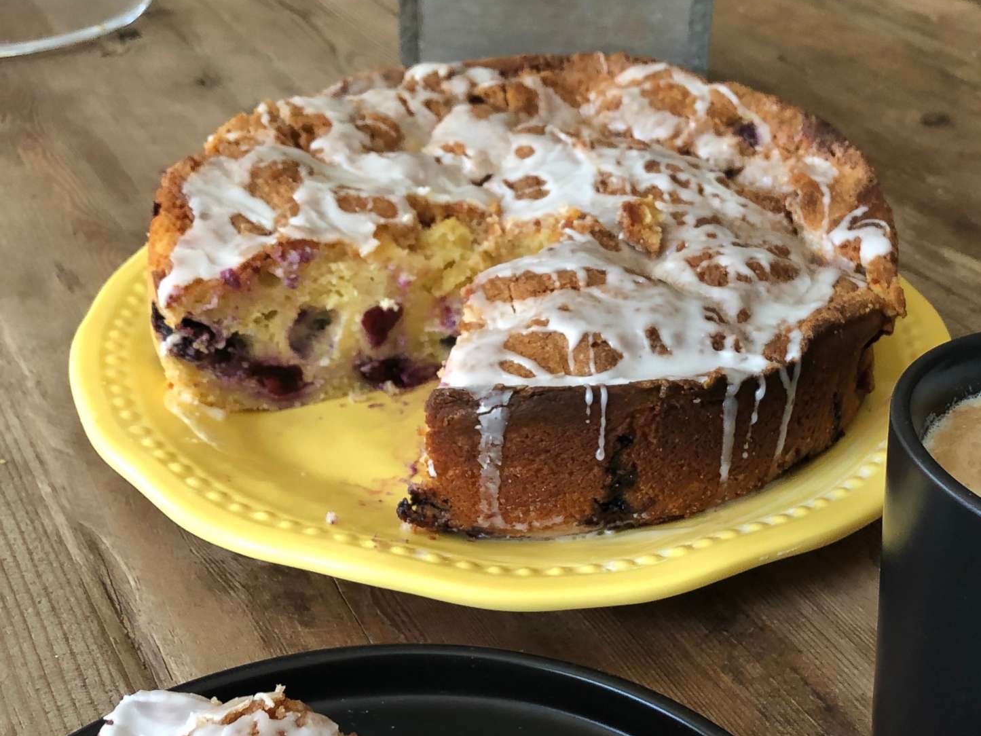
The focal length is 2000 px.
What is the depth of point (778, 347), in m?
0.59
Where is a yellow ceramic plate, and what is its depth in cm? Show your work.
Pixel: (372, 457)
Edge pixels: (90, 435), (872, 520)
Size in the image = sqrt((872 - 90)^2 + (520 - 435)^2) = 787 px
True size: about 22.3 cm
Depth = focal length * true size / size in the image = 2000 * 22.3 / 787 = 56.7 cm
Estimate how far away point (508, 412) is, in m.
0.57
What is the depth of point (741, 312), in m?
0.61
